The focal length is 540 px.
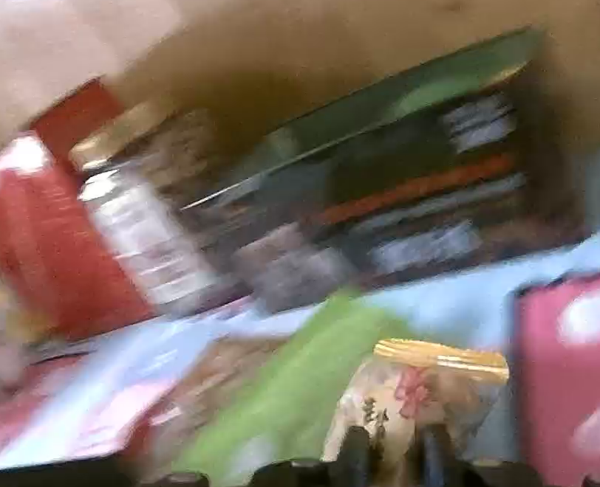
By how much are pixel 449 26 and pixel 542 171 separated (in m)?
0.182

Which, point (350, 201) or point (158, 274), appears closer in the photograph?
point (350, 201)

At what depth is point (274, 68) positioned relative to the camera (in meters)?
0.431

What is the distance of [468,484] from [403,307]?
0.570 feet

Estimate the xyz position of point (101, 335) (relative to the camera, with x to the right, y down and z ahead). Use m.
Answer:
(-0.194, 0.083, 0.505)

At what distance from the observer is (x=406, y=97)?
34.4 centimetres

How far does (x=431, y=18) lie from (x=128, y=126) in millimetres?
220

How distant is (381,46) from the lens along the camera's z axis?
385 mm

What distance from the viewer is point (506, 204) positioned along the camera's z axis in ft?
0.754

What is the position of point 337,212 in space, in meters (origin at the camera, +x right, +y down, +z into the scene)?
(0.018, -0.015, 0.273)

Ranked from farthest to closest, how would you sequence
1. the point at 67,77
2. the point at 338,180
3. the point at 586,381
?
the point at 67,77 > the point at 338,180 > the point at 586,381

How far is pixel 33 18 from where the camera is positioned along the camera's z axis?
50.0 cm

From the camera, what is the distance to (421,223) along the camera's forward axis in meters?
0.255

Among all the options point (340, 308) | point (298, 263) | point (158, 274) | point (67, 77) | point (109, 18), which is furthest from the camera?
point (67, 77)

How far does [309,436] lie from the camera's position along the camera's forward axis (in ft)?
0.611

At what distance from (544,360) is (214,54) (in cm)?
37.3

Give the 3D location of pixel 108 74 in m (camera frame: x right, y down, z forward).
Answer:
(-0.192, -0.168, 0.505)

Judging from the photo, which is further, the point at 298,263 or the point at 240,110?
the point at 240,110

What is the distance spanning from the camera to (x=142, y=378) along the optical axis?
36.2cm

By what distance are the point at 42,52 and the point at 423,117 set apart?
468mm

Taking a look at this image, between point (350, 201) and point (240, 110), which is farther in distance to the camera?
point (240, 110)

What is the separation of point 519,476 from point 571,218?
0.172 meters

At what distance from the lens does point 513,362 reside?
0.183m
